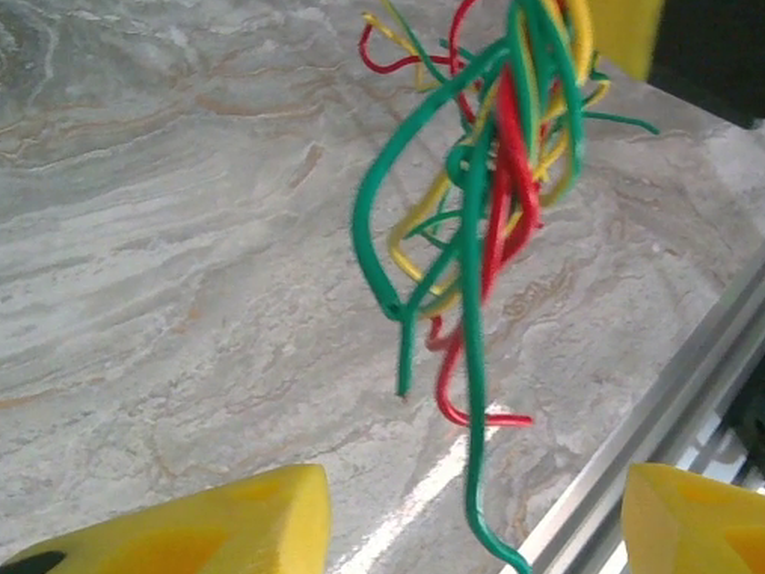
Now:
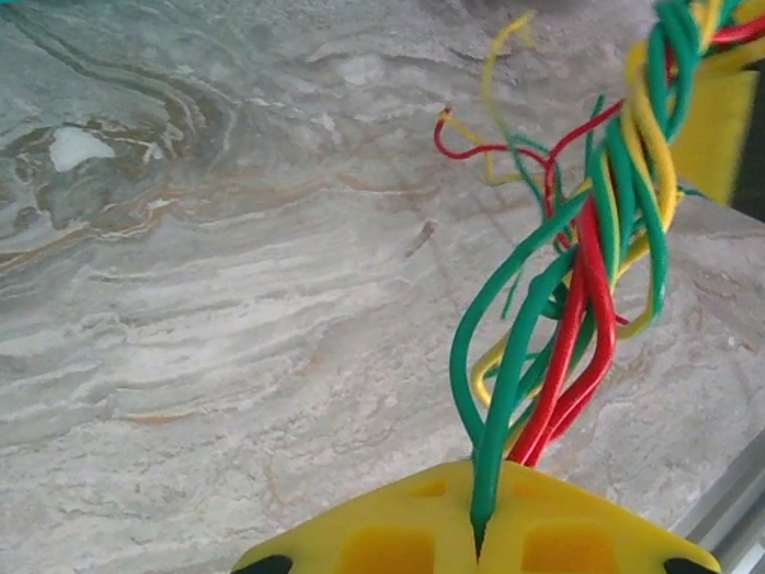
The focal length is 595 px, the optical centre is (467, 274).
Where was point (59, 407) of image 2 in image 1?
out of view
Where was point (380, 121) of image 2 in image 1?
[244, 33]
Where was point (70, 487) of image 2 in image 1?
out of view
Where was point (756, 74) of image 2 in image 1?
moved
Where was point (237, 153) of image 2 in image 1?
[65, 80]
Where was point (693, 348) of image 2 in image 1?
[617, 258]
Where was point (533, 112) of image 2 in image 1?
[425, 13]
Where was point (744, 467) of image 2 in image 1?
[675, 373]
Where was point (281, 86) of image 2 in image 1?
out of view
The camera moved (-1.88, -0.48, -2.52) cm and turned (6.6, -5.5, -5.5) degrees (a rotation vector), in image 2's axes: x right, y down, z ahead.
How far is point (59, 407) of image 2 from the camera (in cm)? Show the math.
In image 1: out of view, so can't triangulate
Depth ≈ 21.2 cm
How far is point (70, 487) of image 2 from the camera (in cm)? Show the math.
In image 1: out of view, so can't triangulate
Depth ≈ 20.8 cm
